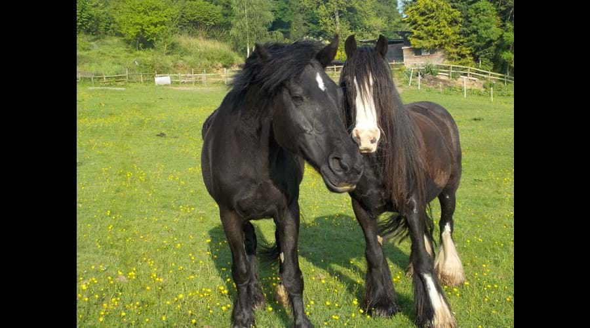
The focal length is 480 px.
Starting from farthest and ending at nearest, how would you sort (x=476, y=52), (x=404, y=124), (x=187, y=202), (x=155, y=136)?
(x=476, y=52), (x=155, y=136), (x=187, y=202), (x=404, y=124)

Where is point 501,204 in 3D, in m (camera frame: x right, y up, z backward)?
(4.16, -0.81, -9.60)

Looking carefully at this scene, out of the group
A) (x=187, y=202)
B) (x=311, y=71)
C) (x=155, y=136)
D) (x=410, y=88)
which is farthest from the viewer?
(x=410, y=88)

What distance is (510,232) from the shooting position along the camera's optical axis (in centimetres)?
763

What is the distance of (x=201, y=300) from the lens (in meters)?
5.05

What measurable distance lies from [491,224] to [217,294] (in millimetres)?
5161

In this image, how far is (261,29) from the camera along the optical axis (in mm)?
46781

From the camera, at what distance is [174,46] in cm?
6122

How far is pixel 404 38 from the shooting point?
52.6m

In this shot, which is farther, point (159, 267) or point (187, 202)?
point (187, 202)

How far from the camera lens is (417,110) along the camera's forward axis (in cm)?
609

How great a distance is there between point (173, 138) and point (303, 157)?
51.0ft

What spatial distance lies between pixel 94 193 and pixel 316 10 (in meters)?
62.5

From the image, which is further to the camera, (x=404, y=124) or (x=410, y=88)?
(x=410, y=88)

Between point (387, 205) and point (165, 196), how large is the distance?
275 inches

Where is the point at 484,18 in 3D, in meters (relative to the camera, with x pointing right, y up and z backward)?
(17.50, 13.44, -44.19)

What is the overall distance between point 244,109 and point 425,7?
46966 millimetres

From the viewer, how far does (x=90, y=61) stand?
1964 inches

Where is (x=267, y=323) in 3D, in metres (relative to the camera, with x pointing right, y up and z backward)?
(-0.26, -1.54, -4.60)

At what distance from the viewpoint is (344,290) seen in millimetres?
5285

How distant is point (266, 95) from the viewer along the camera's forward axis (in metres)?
3.74

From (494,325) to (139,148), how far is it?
46.3 feet

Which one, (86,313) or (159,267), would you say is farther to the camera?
(159,267)
